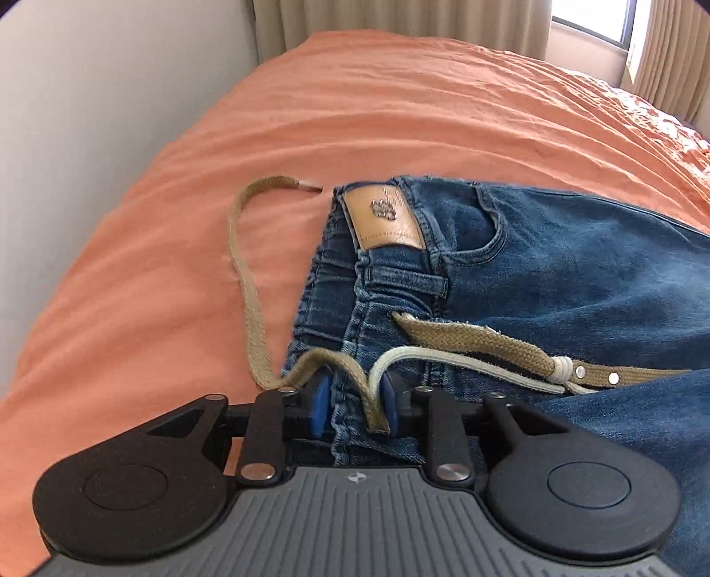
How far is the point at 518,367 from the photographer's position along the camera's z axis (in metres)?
0.164

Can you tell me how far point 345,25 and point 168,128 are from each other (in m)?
0.932

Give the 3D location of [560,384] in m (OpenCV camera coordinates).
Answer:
(0.114, 0.048, 0.159)

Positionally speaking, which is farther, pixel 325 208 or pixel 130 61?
pixel 130 61

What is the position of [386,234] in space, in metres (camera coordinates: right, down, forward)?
(0.021, -0.045, 0.230)

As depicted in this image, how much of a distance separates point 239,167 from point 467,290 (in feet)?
0.821

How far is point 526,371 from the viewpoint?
0.533ft

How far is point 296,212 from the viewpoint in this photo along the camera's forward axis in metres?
0.271

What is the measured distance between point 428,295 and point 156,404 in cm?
18.1

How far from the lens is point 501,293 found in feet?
0.703

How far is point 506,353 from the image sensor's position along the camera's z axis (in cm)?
16.3

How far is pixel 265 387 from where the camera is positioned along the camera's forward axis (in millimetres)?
178

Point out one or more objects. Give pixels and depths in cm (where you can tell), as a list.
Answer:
- bunched waistband (343, 413): 14.3 cm
- tan belt (478, 345): 16.7 cm
- jeans (555, 276): 22.8 cm
- white cord (426, 355)
- orange sheet (356, 112): 37.8 cm

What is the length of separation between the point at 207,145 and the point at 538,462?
43.0 centimetres

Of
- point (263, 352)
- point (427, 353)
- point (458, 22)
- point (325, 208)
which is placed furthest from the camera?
point (458, 22)

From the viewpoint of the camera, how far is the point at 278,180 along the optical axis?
0.961 ft

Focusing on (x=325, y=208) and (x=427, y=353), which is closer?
(x=427, y=353)

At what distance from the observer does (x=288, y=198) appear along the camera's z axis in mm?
285
